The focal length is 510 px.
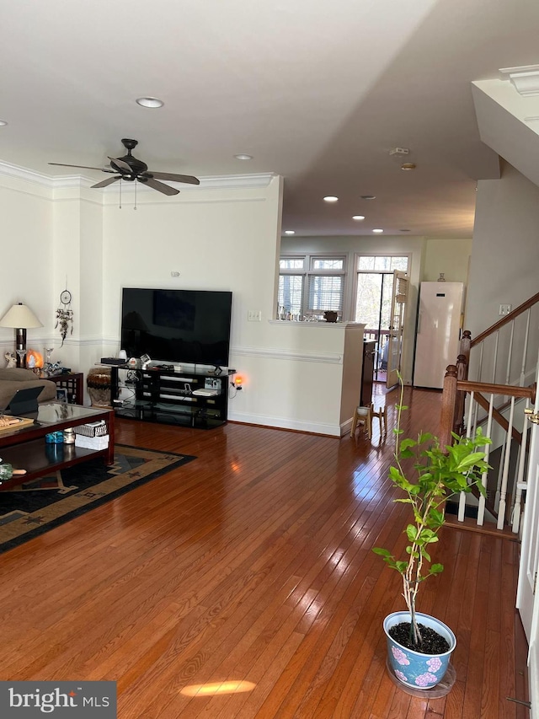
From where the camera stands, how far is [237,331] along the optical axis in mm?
5949

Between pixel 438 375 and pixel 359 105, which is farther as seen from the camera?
pixel 438 375

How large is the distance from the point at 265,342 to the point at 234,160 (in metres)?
1.96

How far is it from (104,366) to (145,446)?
1799 mm

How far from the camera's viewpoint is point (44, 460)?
3.71 m

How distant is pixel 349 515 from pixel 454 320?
6.60 m

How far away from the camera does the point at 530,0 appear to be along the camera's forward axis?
2.28 meters

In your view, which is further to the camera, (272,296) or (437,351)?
(437,351)

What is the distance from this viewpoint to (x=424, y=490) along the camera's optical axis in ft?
6.31

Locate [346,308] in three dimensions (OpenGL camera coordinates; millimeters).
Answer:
(1547, 1014, -10281)

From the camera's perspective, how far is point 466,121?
3.79 meters

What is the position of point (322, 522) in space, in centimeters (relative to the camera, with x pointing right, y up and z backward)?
(35, -107, -337)

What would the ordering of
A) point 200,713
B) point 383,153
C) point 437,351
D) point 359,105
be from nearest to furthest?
point 200,713, point 359,105, point 383,153, point 437,351

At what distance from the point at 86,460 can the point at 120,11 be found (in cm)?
293

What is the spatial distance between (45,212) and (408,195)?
172 inches

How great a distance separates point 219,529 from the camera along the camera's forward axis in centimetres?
317

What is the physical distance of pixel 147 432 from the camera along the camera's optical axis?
5387 millimetres

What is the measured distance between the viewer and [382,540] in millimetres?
3137

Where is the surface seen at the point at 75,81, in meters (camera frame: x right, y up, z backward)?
(-1.26, 1.80, -3.31)

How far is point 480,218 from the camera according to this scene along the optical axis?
18.1ft

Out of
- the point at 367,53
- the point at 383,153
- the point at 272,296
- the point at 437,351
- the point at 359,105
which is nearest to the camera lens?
the point at 367,53

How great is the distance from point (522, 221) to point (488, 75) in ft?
8.72

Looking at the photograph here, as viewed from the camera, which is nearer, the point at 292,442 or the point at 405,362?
the point at 292,442
